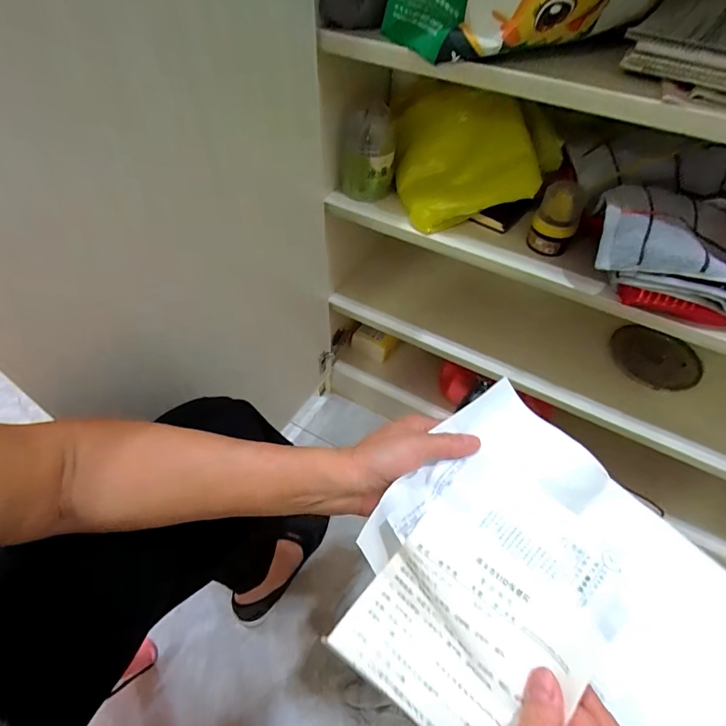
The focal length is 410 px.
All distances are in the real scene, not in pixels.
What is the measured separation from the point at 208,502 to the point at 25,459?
129 mm

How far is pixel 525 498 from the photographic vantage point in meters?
0.32

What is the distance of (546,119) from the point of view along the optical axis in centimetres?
53.1

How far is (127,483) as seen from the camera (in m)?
0.31

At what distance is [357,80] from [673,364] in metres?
0.67

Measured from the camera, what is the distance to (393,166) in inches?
23.75

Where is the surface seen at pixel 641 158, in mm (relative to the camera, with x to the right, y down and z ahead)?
(341, -250, 505)

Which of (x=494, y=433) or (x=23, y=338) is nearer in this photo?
(x=494, y=433)

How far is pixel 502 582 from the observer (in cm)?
27.5

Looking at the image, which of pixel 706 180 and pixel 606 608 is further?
pixel 706 180

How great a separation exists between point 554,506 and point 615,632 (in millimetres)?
98

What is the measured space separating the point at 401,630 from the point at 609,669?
0.15 m

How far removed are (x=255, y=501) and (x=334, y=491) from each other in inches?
2.53

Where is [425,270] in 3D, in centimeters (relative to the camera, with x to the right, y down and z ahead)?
(11.3, -16.8, 74.8)

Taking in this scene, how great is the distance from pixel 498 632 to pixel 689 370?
63.9cm

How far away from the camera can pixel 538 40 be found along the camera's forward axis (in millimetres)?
395

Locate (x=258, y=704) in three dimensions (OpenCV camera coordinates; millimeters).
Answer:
(-166, 540, 653)

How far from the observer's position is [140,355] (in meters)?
0.76

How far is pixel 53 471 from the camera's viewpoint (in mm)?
300

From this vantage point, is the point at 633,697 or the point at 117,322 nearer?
the point at 633,697

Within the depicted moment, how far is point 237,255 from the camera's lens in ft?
2.09

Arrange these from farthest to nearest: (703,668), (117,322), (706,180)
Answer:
1. (117,322)
2. (706,180)
3. (703,668)

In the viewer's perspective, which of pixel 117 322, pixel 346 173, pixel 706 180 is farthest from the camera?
pixel 117 322
